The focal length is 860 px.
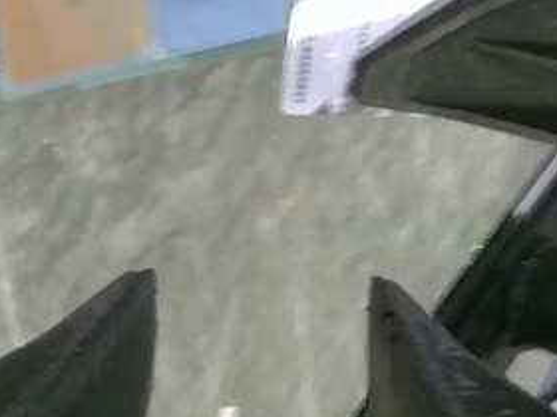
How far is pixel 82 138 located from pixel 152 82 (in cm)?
3.2

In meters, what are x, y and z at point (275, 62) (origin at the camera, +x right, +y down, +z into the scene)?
(-0.001, -0.057, 0.331)

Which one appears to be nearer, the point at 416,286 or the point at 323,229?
the point at 323,229

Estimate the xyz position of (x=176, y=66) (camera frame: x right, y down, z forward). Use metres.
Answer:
(-0.035, -0.049, 0.294)

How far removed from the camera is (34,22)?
0.806 feet

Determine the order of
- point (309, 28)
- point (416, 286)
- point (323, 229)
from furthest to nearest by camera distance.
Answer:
point (416, 286)
point (323, 229)
point (309, 28)

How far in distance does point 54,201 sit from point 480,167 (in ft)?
0.855

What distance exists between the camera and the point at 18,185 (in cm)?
26.4

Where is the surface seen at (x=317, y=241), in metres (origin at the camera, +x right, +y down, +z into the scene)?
(0.017, 0.014, 0.375)

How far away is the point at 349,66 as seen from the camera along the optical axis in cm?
25.1

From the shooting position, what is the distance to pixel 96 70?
0.877ft

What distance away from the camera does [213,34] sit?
0.298m

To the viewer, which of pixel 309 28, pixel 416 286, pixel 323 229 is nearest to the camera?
pixel 309 28

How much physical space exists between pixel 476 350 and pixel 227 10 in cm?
27.0

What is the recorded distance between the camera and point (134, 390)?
11.8 centimetres

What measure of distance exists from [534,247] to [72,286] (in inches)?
12.11

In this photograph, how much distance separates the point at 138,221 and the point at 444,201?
0.196 m

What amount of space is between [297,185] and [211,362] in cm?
8.0

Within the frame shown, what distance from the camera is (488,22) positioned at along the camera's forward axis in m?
0.246

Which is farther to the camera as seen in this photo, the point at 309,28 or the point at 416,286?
the point at 416,286

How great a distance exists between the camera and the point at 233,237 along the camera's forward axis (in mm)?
337

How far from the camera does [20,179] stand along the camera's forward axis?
0.866ft
